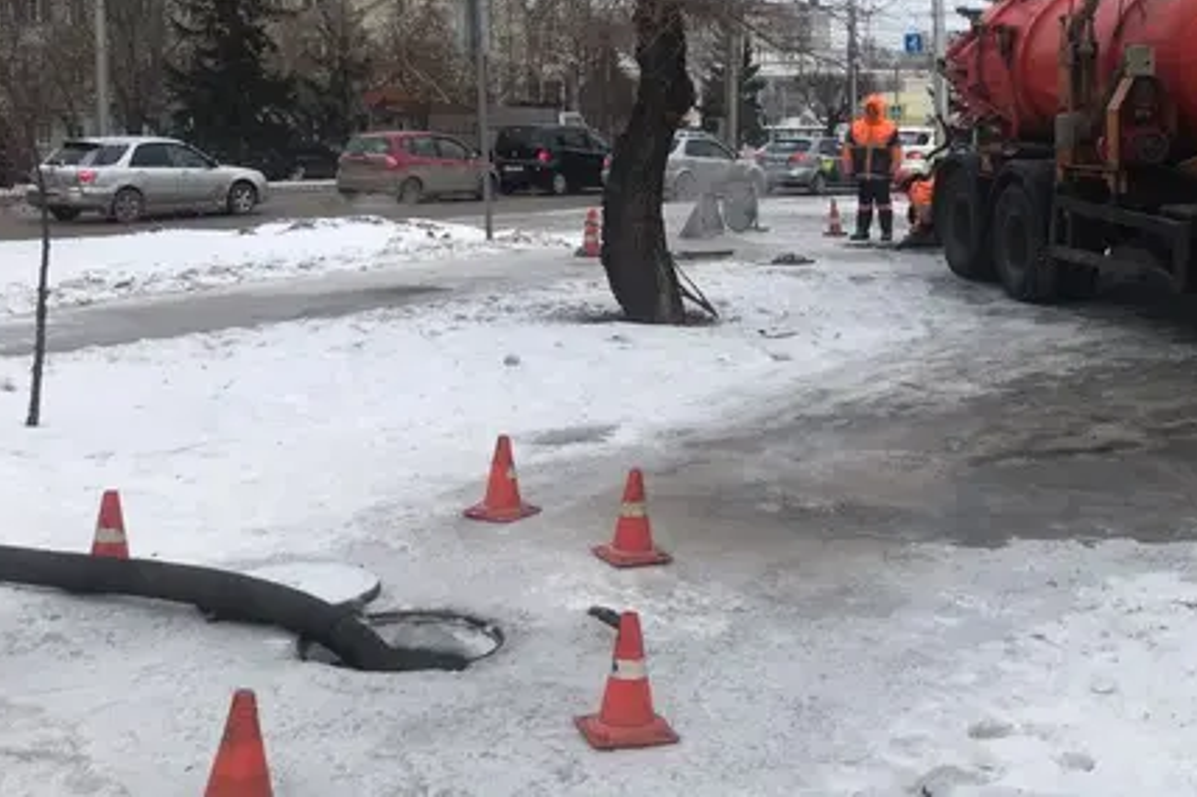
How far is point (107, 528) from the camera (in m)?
6.20
